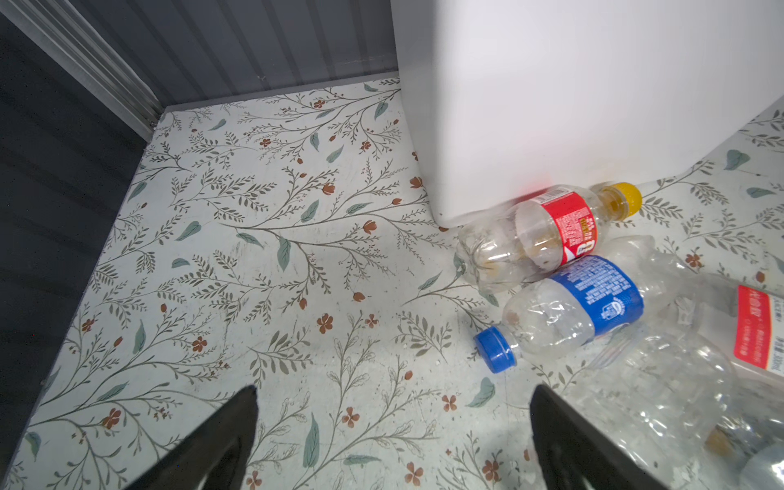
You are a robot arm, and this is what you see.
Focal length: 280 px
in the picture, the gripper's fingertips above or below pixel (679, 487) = Above
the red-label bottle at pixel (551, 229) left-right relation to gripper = Right
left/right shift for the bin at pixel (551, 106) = Right by 102 millimetres
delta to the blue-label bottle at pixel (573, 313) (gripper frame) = Right by 130 millimetres, down by 40 millimetres and forward by 91 millimetres
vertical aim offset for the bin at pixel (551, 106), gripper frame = Up by 83 millimetres
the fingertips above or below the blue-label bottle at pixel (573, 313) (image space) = Below
